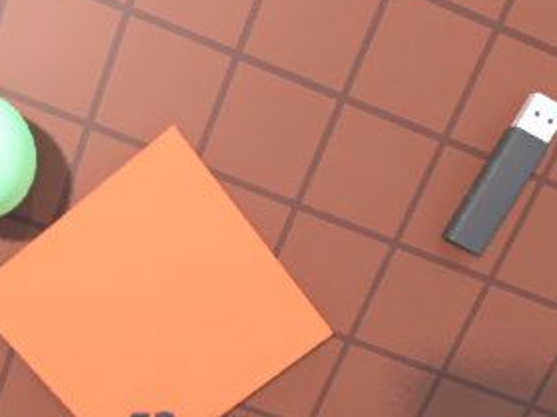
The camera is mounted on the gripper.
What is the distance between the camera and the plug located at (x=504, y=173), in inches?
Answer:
8.6 inches
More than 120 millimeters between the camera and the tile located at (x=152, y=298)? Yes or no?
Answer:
Yes
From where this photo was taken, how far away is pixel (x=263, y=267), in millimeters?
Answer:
206 millimeters
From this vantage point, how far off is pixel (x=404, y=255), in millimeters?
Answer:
223 millimeters
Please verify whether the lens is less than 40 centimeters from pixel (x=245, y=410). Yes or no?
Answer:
Yes
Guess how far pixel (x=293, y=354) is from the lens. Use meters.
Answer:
0.211 meters
